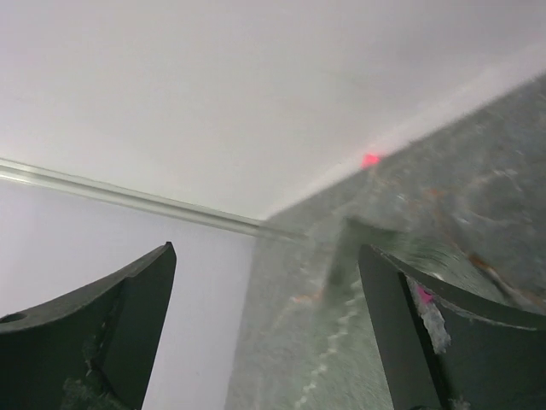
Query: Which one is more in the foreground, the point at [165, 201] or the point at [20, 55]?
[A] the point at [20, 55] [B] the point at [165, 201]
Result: [A]
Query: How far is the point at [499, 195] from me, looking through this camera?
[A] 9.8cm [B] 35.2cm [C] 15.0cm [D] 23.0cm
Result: [C]
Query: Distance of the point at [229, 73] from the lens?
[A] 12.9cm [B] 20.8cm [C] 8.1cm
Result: [B]
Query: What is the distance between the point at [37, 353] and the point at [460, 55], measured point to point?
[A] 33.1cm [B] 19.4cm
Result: [B]
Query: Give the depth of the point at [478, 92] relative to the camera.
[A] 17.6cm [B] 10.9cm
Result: [A]
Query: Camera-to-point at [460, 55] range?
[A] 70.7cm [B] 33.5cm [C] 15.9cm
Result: [C]
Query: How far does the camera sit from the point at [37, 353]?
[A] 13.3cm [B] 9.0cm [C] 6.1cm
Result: [C]
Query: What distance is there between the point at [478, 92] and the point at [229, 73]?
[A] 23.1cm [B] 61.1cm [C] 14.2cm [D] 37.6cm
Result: [C]
